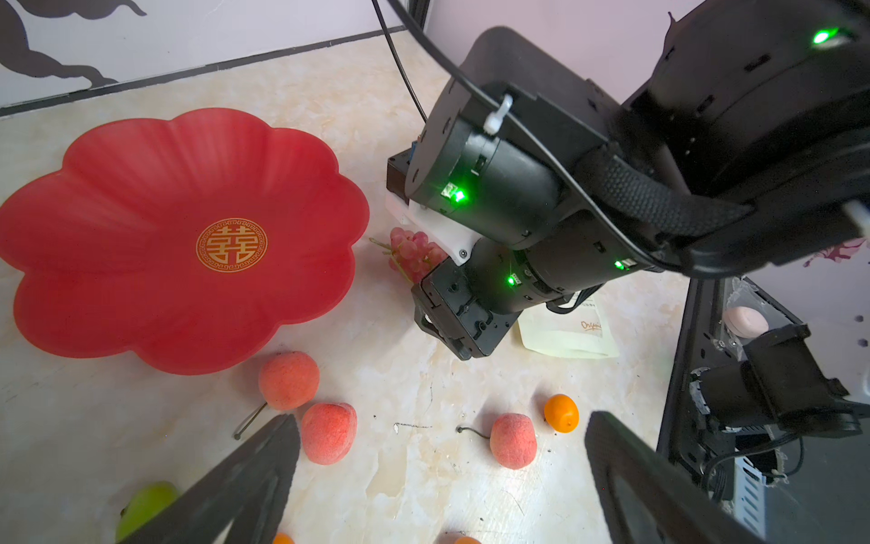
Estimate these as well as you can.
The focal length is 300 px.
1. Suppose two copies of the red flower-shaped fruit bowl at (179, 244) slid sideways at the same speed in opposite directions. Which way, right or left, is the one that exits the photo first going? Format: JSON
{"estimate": "left"}
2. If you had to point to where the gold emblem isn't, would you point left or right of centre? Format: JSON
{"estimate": "right"}
